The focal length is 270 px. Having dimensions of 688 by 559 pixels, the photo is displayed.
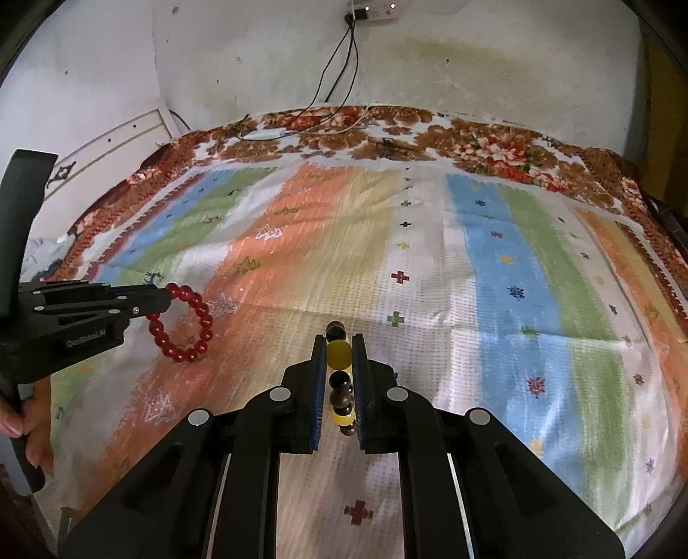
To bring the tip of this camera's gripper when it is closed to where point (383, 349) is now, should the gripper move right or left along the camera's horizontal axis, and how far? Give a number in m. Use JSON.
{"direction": "right", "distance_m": 0.034}

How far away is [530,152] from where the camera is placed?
569mm

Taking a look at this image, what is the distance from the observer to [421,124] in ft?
2.20

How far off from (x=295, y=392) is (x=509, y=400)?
7.59 inches

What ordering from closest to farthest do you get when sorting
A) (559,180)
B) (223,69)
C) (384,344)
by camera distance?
(384,344) < (559,180) < (223,69)

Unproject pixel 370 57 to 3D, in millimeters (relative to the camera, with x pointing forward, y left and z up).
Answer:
(634, -89, 737)

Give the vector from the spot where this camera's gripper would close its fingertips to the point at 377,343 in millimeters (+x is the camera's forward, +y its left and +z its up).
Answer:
(98, -29, -18)

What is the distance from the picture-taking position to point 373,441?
63mm

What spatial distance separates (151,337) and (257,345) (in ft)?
0.45

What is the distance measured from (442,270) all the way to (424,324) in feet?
0.27

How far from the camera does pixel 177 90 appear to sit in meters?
0.78

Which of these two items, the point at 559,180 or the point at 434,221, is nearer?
the point at 434,221

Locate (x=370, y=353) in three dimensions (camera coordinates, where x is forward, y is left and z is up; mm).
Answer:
(221, -23, -62)

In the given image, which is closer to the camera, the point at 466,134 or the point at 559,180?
the point at 559,180

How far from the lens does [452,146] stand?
61.1 centimetres

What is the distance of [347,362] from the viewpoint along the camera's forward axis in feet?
0.37

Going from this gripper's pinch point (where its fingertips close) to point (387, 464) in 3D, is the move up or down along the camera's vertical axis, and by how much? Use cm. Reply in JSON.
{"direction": "down", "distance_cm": 9.2}

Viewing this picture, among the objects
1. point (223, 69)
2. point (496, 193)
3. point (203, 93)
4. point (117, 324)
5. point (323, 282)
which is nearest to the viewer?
point (117, 324)

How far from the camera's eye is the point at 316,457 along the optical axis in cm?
16.0

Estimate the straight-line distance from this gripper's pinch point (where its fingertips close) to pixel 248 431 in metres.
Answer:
0.08

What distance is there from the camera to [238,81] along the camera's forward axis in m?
0.76

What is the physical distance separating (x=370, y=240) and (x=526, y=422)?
277mm

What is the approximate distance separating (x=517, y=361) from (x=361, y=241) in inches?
9.19

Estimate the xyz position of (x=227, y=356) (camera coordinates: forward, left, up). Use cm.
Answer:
(22.7, 11.0, -7.1)

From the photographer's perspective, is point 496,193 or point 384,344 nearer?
point 384,344

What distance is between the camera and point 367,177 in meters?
0.49

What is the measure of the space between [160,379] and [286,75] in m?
0.99
